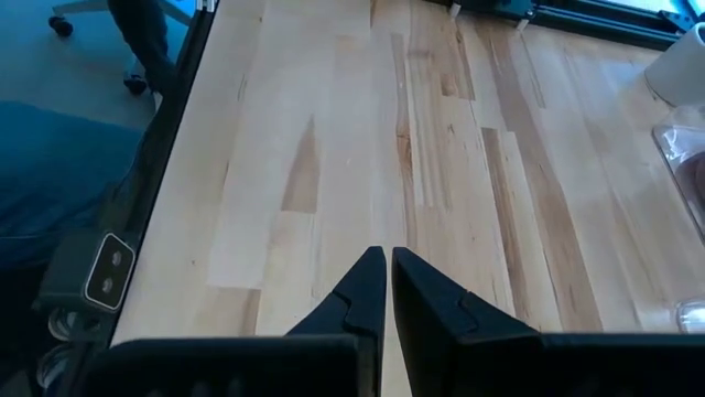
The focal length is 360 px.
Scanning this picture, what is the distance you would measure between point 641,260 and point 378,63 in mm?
364

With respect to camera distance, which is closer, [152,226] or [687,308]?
[152,226]

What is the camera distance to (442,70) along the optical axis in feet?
1.486

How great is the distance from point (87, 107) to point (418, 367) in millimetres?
1546

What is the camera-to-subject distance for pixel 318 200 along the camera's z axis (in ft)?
1.093

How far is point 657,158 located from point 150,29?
126.9 centimetres

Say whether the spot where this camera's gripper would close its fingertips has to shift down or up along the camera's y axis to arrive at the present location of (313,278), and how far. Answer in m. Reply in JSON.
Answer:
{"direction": "down", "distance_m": 0.048}

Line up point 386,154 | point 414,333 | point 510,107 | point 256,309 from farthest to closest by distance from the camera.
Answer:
point 510,107, point 386,154, point 256,309, point 414,333

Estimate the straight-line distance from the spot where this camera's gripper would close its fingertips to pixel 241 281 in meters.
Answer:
0.210

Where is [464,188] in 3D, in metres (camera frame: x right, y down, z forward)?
(0.111, -0.011, 0.373)

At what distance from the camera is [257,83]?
38.4 centimetres

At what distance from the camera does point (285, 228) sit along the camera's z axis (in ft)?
1.028

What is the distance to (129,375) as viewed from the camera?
35mm

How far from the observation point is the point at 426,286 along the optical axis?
0.252 ft

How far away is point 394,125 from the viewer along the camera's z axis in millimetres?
395

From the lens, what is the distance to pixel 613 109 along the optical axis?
48.4 cm

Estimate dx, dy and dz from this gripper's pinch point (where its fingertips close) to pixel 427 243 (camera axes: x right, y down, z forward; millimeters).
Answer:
(55, 24, 226)

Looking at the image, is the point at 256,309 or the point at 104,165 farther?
the point at 104,165

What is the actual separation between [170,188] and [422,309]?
11.65 inches

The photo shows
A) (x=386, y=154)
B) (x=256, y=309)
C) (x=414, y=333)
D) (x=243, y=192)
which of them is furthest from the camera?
(x=386, y=154)

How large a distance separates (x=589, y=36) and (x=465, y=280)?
0.481 metres

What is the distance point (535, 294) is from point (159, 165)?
1.185 ft

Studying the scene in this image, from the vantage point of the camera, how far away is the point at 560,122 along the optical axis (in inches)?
17.72

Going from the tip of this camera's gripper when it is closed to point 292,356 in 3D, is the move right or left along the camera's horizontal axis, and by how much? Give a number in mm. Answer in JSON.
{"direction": "left", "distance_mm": 17}

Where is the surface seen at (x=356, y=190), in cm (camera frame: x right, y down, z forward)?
(-0.1, -0.8, 34.6)

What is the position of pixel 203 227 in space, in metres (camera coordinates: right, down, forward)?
(-0.130, 0.025, 0.299)

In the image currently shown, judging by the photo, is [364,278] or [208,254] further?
[208,254]
